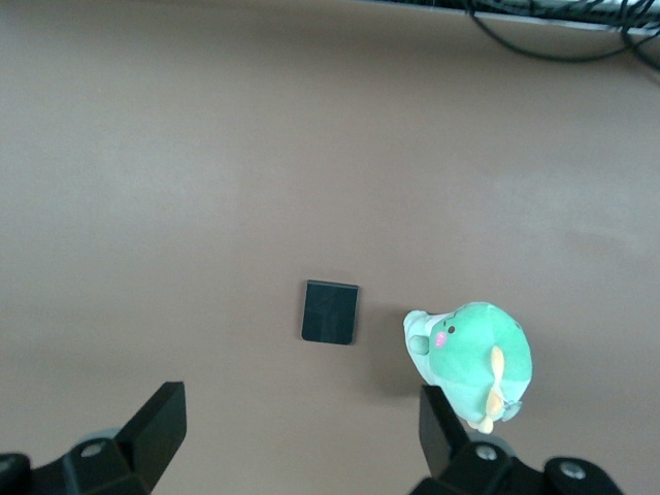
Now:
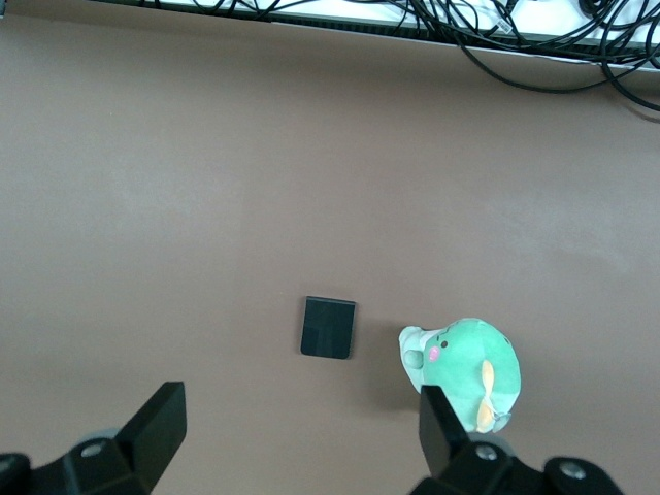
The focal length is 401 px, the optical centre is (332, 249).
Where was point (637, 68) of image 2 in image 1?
[658, 34]
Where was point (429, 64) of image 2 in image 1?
[435, 33]
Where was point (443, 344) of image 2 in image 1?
[451, 330]
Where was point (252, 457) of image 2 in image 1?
[253, 444]
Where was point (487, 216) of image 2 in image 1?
[496, 194]
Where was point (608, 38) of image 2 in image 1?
[629, 3]
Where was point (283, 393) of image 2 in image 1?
[284, 379]
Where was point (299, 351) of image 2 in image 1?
[300, 336]
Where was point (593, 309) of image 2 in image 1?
[606, 292]
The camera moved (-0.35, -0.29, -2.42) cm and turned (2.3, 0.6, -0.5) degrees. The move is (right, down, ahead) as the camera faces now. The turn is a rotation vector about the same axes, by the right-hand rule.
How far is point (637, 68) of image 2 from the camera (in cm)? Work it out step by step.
In image 1: (658, 34)
Lens distortion: small
Without the rotation = (658, 34) rotated by (-2.3, -0.6, 0.5) degrees = (646, 59)
Parallax in x = 646 − 637 = 9 px, too small to triangulate
Depth ≈ 59.1 cm
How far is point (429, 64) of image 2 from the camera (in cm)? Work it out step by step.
In image 1: (435, 33)
Lens distortion: small
Without the rotation = (435, 33) rotated by (-2.3, -0.6, 0.5) degrees = (430, 55)
Parallax in y = 55 − 64 = -9 px, too small to triangulate
Depth ≈ 59.6 cm
